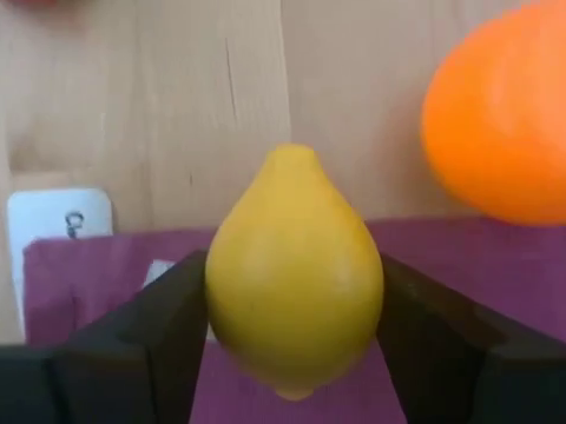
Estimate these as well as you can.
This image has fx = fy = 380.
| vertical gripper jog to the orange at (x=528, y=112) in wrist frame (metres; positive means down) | -0.05 |
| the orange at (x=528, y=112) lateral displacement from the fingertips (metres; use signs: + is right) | 0.05 |
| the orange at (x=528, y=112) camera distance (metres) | 0.08 |
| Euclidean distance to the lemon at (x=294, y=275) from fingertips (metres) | 0.03 |
